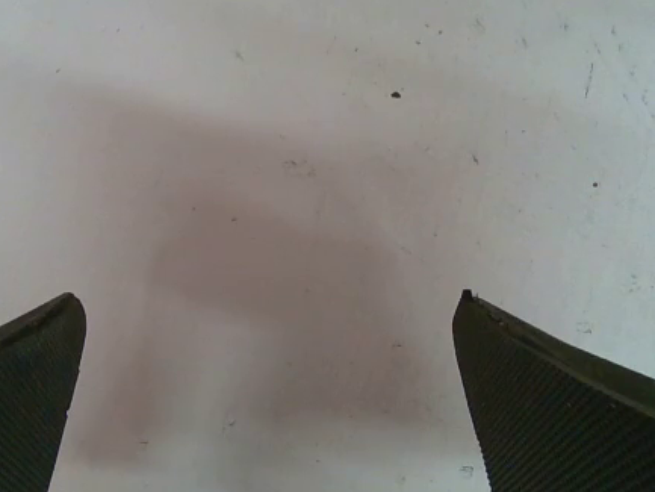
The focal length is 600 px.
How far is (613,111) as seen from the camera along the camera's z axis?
0.221 metres

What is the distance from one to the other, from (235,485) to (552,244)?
0.127 meters

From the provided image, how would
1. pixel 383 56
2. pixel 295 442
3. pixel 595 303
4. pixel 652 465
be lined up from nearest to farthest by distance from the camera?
pixel 652 465 < pixel 295 442 < pixel 595 303 < pixel 383 56

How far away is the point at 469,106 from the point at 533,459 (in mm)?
139

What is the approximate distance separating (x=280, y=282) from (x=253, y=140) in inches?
2.06

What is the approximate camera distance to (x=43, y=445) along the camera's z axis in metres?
0.118

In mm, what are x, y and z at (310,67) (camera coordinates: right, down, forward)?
(-6, -66, 218)

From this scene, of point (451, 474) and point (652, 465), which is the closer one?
point (652, 465)

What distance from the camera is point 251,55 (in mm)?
218

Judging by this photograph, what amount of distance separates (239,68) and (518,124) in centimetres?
10.2

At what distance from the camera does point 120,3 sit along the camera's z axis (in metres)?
0.222

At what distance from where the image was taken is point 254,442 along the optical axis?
175mm

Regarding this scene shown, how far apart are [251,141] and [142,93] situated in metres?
0.045

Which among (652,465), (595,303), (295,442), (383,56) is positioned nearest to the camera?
(652,465)

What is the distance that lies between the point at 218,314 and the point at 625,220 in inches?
5.47

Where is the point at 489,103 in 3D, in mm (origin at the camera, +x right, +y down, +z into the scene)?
(58, -51, 218)

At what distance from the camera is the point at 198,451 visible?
17.3 cm

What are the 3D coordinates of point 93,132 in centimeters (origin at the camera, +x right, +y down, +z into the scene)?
(-8.3, -4.0, 20.3)

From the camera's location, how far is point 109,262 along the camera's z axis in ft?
0.620

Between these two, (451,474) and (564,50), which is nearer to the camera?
(451,474)

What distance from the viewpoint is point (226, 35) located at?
22.0cm

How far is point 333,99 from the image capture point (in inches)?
8.43

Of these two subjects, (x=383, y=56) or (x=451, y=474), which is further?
(x=383, y=56)
